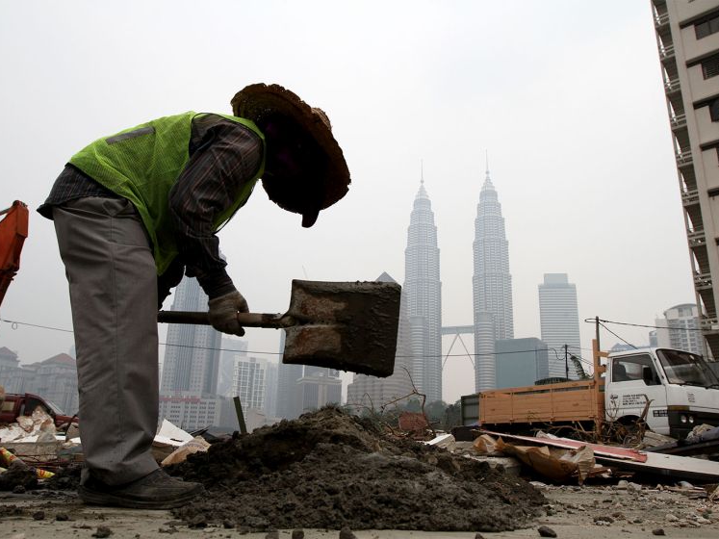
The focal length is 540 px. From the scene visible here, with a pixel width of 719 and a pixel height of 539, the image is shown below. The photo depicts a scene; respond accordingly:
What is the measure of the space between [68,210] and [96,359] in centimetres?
64

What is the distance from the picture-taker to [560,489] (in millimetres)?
3694

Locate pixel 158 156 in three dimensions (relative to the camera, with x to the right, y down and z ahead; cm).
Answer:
(-86, -48, 229)

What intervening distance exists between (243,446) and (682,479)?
3623 millimetres

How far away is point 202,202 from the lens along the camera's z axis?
2180mm

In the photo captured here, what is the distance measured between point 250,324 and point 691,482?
383 centimetres

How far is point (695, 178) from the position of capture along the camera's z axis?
80.9 ft

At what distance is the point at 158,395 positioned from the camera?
6.83 ft

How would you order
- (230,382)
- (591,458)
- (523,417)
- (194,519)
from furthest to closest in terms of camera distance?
(230,382) → (523,417) → (591,458) → (194,519)

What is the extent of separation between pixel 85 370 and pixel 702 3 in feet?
103

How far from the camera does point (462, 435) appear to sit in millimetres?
9652

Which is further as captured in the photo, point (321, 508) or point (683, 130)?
point (683, 130)

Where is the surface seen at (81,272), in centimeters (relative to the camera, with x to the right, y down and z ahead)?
(-107, 1, 208)

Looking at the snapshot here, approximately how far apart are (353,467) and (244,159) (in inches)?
53.6

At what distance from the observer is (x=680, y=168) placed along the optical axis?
25563 millimetres

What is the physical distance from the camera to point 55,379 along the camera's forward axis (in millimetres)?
40321

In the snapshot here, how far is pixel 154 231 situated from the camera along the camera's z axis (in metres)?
2.29

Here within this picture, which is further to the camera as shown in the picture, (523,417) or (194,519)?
(523,417)

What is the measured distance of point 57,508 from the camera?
1.95m

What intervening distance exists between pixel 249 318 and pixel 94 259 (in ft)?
2.19

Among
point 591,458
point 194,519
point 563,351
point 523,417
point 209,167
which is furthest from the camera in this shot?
point 563,351

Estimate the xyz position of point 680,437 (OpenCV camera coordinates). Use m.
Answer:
(4.85, 2.53, 8.00)
